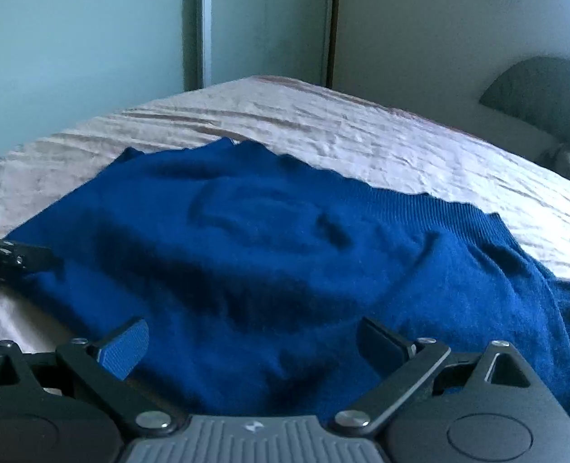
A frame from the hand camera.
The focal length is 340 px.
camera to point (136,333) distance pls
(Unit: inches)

About 4.2 inches.

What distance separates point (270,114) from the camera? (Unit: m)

About 0.526 meters.

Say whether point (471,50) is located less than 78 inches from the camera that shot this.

Yes.

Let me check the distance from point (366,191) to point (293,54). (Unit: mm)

About 1171 millimeters.

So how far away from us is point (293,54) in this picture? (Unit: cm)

About 126.7 centimeters.

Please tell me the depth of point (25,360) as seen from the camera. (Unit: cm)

About 6.4 centimeters.

